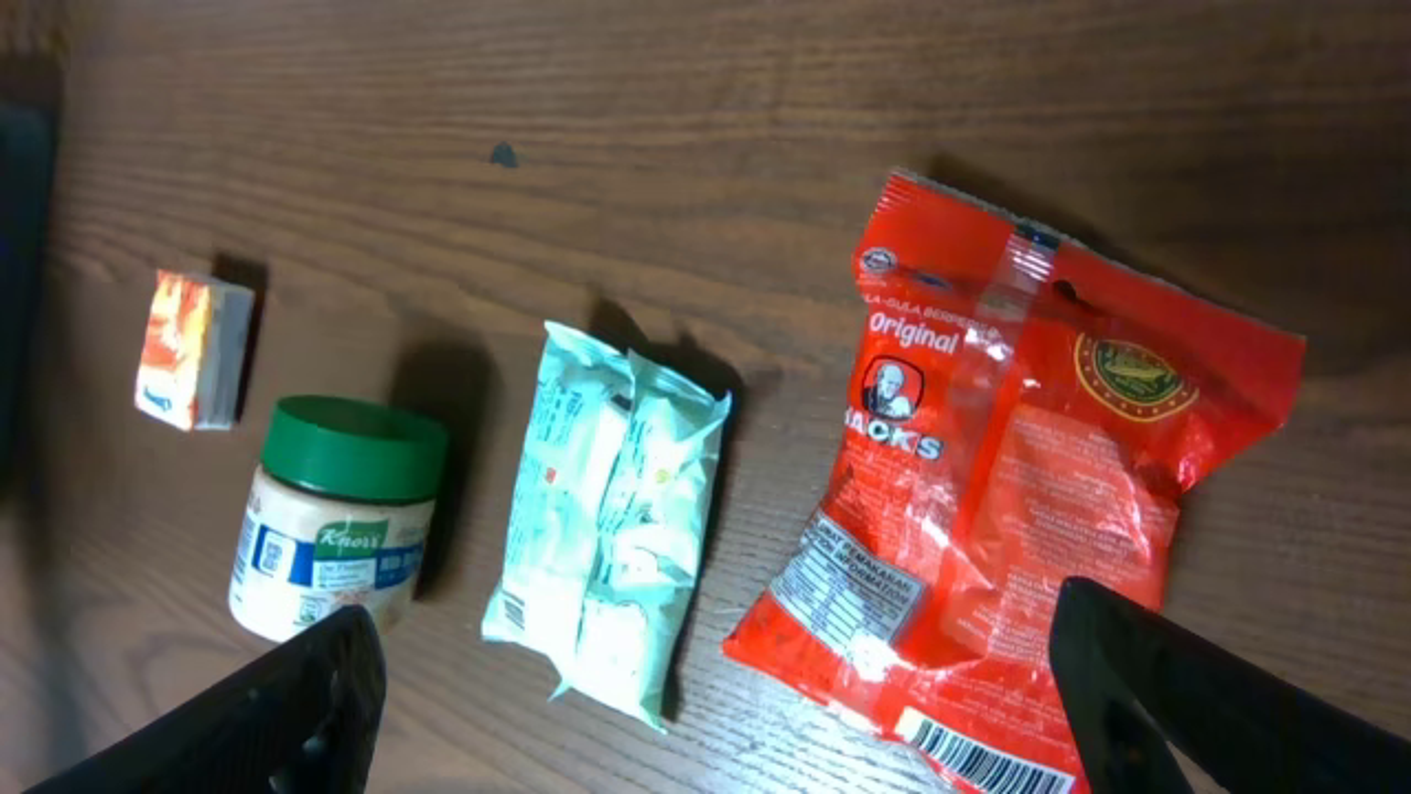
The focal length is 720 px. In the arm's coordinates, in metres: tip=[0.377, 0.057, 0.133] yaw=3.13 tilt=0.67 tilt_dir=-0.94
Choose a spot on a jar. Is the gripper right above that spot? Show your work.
Jar: at (340, 506)
Where the gripper would land: (876, 559)
Error right in the image ≈ -0.185 m
Error up in the image ≈ 0.009 m
Image right, in the arm's axes = (cos(yaw), sin(yaw)) = (cos(3.13), sin(3.13)) = (-1.000, 0.012)
Image up, in the arm's axes = (-sin(yaw), cos(yaw)) = (-0.012, -1.000)
Move = error right × image right + error up × image up = -0.185 × (-1.000, 0.012) + 0.009 × (-0.012, -1.000) = (0.185, -0.011) m
New position = tip + move = (0.377, 0.057) + (0.185, -0.011) = (0.562, 0.046) m
Length of the move = √(0.185² + (-0.011)²) = 0.185 m
Lined up (within 0.02 m)? 0.185 ≥ 0.02, so no
